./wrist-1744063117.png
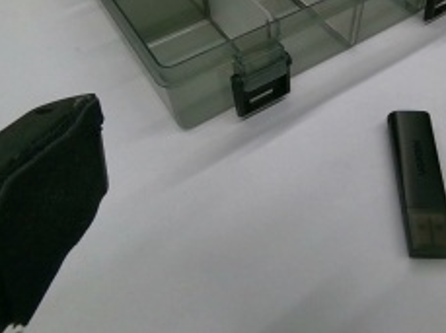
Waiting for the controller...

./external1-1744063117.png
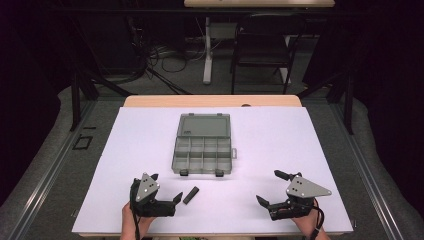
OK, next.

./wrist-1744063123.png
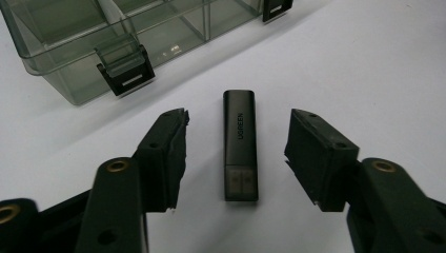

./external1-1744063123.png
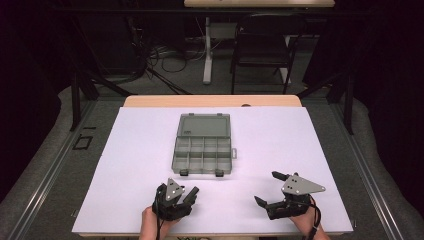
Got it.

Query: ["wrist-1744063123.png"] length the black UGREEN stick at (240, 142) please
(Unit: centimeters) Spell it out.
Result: six centimetres
